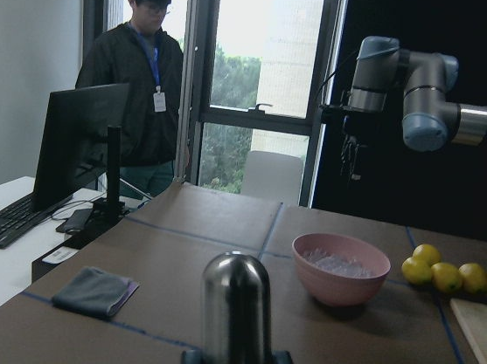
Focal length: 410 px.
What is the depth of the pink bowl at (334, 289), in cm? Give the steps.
True size ~ 18.3 cm
Edges: (296, 269), (389, 269)
Apparent size = 389 - 296 = 93 px
Distance = focal length * true size / apparent size = 410 * 18.3 / 93 = 80.7 cm
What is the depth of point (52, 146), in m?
1.02
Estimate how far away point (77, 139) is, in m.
1.15
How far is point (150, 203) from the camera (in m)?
1.29
